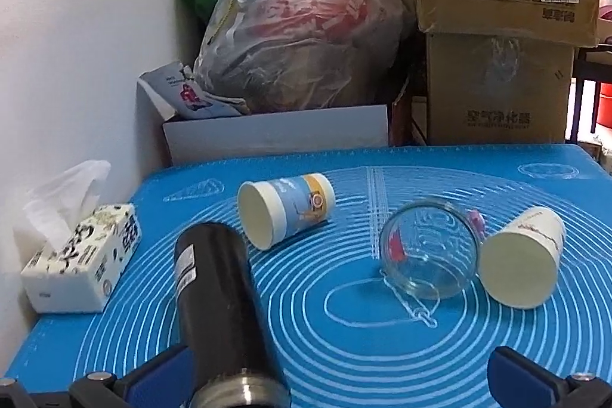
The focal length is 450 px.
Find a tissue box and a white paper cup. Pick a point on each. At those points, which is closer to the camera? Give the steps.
Tissue box: pixel (75, 280), depth ≈ 36.0 cm
White paper cup: pixel (277, 210), depth ≈ 42.4 cm
Depths: 36.0 < 42.4
Closer: tissue box
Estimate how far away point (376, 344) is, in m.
0.335
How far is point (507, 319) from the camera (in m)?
0.342
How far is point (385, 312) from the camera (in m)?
0.363
